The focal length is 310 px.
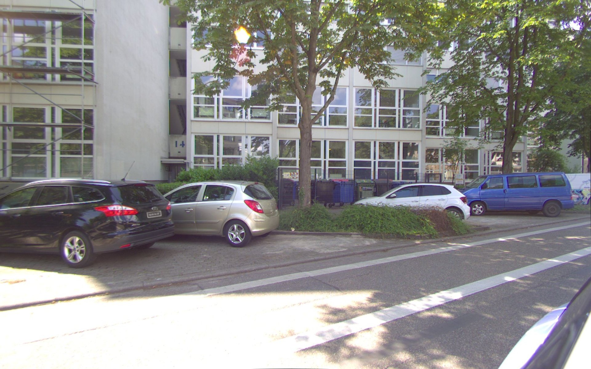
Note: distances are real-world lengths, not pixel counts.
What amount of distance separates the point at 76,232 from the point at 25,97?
34.4 feet

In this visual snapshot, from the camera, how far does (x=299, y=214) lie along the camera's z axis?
9.32 meters

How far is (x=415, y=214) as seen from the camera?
866 centimetres

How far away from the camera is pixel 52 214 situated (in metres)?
5.30

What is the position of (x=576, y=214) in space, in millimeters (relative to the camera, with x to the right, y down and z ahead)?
(12462, 1412, 13344)

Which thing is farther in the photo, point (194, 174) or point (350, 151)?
point (350, 151)

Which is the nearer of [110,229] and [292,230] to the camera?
[110,229]

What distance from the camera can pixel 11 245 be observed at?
5.63 meters

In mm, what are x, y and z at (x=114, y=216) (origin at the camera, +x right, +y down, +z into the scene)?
(-2938, 578, 5086)

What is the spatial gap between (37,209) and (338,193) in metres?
12.7

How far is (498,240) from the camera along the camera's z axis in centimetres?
769

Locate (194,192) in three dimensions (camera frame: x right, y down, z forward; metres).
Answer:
(-2.53, 0.28, 8.01)

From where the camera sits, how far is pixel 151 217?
5.76 m

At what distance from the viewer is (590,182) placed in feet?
53.9

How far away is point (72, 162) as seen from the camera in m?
12.5

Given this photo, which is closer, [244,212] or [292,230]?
[244,212]

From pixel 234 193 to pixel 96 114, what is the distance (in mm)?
8836

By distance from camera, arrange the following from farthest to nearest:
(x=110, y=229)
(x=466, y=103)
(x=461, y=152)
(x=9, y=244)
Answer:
(x=461, y=152), (x=466, y=103), (x=9, y=244), (x=110, y=229)

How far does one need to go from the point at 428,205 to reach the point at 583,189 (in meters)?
12.6

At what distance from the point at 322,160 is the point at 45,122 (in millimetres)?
15417

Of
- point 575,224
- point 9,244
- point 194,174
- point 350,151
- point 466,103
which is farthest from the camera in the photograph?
point 350,151

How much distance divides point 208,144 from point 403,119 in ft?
49.5

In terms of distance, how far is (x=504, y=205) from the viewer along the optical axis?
1363 centimetres
